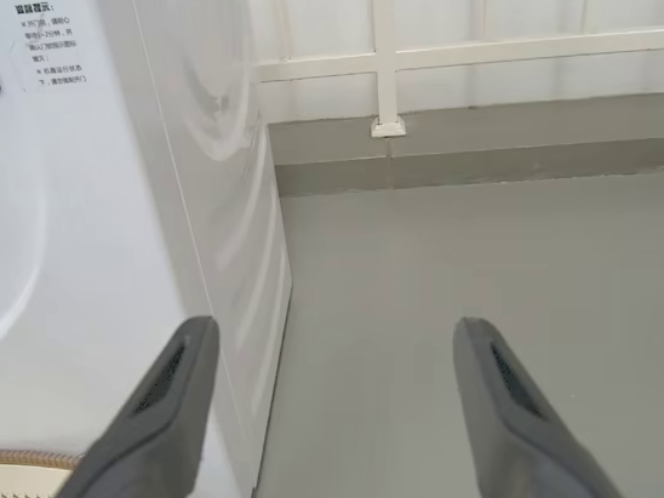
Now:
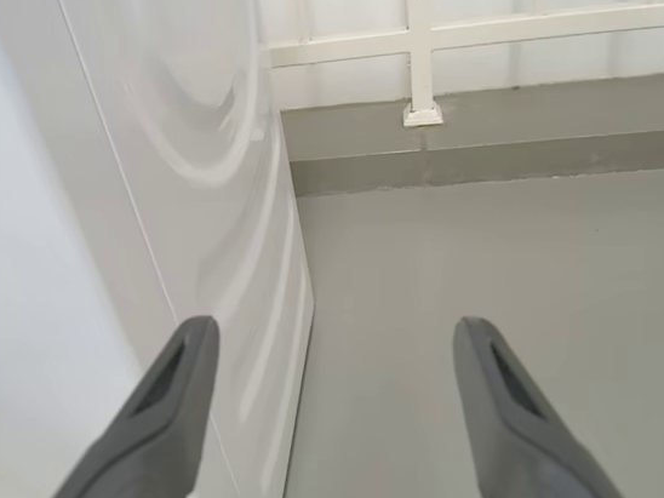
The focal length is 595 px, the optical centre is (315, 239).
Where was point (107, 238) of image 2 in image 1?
[157, 173]
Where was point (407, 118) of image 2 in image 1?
[375, 130]
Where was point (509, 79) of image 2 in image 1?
[466, 99]
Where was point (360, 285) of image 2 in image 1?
[333, 269]
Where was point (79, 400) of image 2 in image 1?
[126, 298]
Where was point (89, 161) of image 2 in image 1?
[148, 117]
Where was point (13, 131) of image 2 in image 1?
[107, 89]
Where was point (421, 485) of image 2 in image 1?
[382, 419]
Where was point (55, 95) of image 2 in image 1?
[131, 69]
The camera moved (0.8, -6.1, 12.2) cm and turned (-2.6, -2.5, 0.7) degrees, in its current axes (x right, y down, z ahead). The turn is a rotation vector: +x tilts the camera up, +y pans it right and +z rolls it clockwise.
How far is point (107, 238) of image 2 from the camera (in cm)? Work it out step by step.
Same point in image 1: (157, 173)
Lens distortion: small
Corrected for the turn = (157, 173) rotated by (2.6, 2.5, -0.7) degrees = (183, 148)
Shift in y = 148 - 238 = -90 px
Pixels from centre = 148 - 239 = -91 px
Depth = (focal length * move down - pixels from centre * move ahead) / shift = (595 * (-6.1) - (-91) * 12.2) / (-90) = (-3629.5 - (-1110.2)) / (-90) = -2519.3 / (-90) = 28.0 cm
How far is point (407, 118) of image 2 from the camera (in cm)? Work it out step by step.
Same point in image 1: (375, 130)
Lens distortion: small
Corrected for the turn = (375, 130) rotated by (2.6, 2.5, -0.7) degrees = (401, 100)
Shift in y = 100 - 118 = -18 px
Pixels from centre = 100 - 239 = -139 px
Depth = (focal length * move down - pixels from centre * move ahead) / shift = (595 * (-6.1) - (-139) * 12.2) / (-18) = (-3629.5 - (-1695.8)) / (-18) = -1933.7 / (-18) = 107.4 cm
